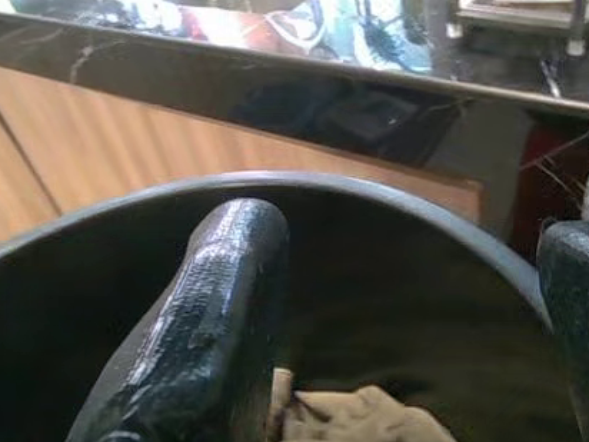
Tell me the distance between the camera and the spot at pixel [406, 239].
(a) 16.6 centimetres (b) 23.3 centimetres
b
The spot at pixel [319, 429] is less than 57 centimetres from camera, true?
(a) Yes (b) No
a
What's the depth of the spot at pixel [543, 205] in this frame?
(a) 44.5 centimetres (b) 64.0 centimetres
a
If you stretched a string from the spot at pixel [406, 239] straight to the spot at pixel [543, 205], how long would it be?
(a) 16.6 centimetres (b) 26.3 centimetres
b
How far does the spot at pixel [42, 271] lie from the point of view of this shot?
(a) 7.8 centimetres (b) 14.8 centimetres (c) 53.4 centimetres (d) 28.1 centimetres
d
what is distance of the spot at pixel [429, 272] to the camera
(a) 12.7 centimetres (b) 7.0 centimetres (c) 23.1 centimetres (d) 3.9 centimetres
c
